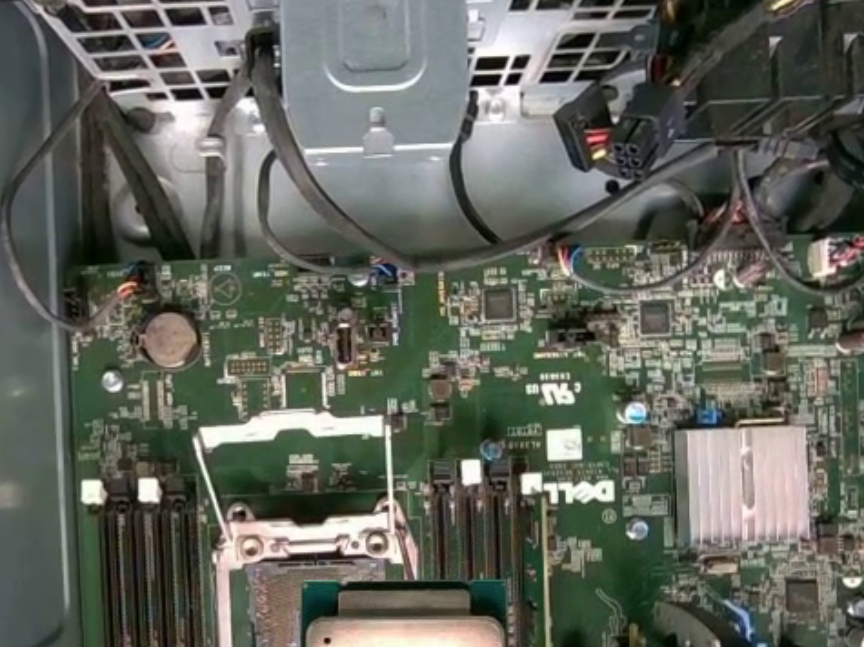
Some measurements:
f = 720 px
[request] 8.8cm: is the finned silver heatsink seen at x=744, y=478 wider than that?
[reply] no
